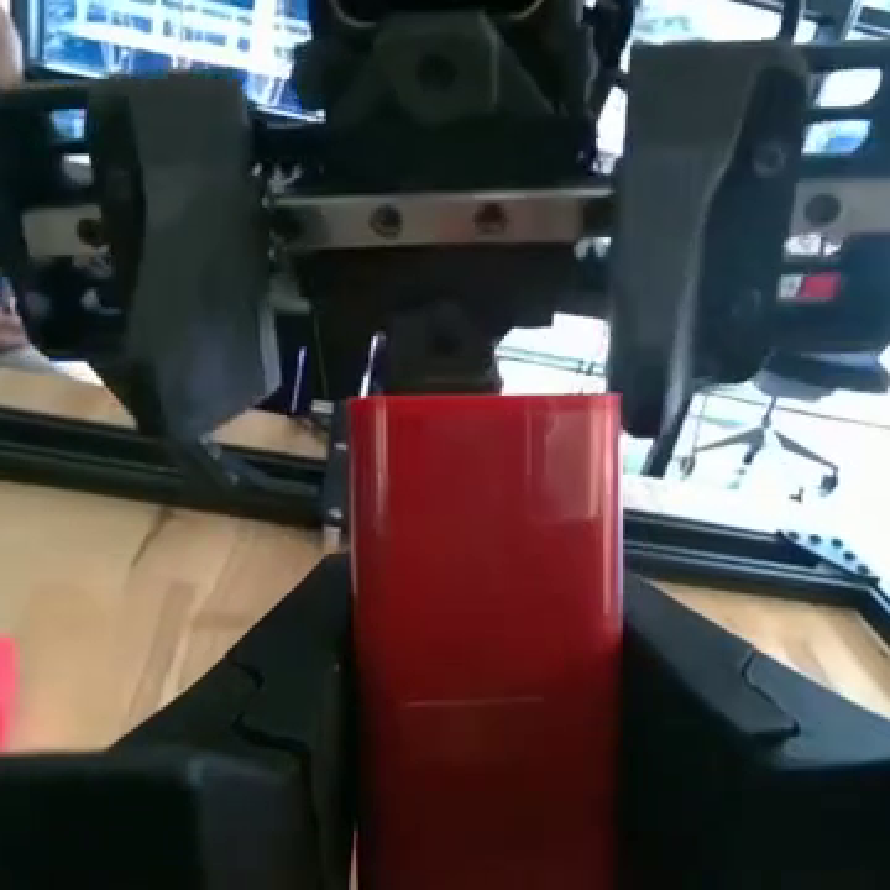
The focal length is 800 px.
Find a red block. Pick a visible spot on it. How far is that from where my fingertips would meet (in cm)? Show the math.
Where the fingertips would meet: pixel (477, 580), depth ≈ 10.9 cm
Red block: pixel (488, 470), depth ≈ 7.9 cm
Ahead = object depth - fingertip depth = 7.9 - 10.9 = -3.0 cm
Right of the fingertips ≈ -0.2 cm
Down from the fingertips ≈ -1.6 cm
Straight-line distance = √(ahead² + right² + down²) = √((-3.0)² + (-0.2)² + (-1.6)²) = 3.4 cm
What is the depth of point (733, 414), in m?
3.383
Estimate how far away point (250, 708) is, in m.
0.064
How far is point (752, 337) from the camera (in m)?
0.148
